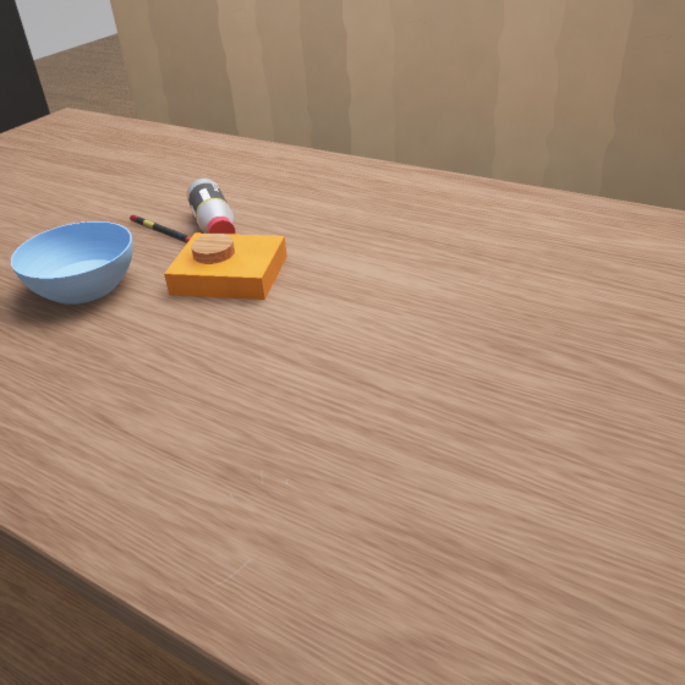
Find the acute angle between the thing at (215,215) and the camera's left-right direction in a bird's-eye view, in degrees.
70 deg
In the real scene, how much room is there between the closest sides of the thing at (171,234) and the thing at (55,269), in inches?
3 inches
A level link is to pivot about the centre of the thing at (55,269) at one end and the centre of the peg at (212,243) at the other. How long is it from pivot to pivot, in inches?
6 inches
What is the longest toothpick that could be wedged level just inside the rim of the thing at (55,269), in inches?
5 inches
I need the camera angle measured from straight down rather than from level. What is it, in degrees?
54 deg
